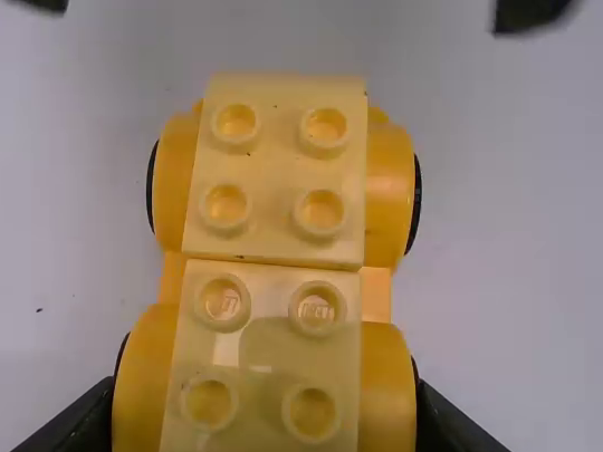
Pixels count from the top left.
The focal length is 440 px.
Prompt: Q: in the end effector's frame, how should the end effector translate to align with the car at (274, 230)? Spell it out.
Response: Three millimetres to the right and forty-two millimetres up

